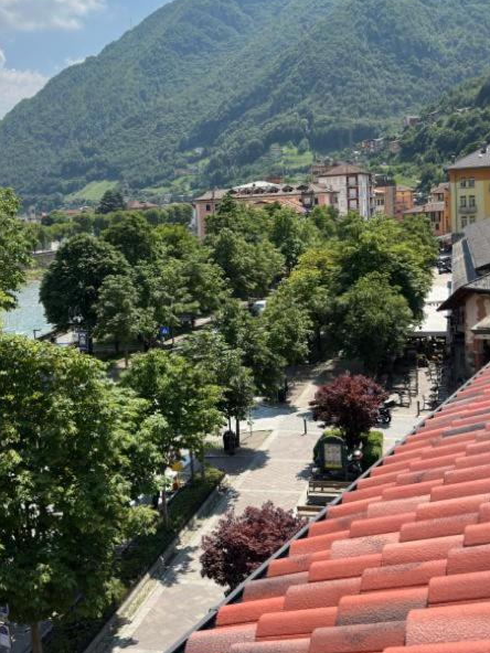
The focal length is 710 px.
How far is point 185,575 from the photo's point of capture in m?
20.0

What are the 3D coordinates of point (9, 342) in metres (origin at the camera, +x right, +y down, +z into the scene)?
(-4.61, 0.30, 13.91)

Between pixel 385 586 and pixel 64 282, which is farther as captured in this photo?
pixel 64 282

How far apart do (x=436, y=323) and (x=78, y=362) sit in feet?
145

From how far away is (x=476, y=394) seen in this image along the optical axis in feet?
33.6

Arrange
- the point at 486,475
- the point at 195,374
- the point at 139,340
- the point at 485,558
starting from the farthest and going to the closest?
the point at 139,340 → the point at 195,374 → the point at 486,475 → the point at 485,558

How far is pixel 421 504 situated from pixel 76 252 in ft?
167

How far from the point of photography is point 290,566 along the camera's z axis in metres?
5.70

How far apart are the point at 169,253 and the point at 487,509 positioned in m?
70.1

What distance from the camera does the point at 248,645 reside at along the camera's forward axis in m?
4.41

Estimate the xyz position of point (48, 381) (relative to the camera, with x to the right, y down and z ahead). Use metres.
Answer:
(-3.91, 1.07, 14.17)

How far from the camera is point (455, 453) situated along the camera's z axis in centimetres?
708

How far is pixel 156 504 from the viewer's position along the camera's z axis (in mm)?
23643

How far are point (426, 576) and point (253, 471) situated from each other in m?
24.0

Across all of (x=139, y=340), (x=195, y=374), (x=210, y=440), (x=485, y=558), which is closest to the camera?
(x=485, y=558)

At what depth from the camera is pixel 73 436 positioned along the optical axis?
46.3 feet

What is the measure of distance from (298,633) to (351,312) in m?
33.3

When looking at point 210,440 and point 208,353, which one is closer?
point 208,353

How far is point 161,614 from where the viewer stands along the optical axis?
17945 mm

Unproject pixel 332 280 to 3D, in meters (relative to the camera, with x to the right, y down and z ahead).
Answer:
(5.58, -2.96, 45.62)

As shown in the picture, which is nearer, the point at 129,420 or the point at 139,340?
the point at 129,420

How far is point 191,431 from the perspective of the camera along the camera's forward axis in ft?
72.0

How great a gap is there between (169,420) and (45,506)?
8324mm
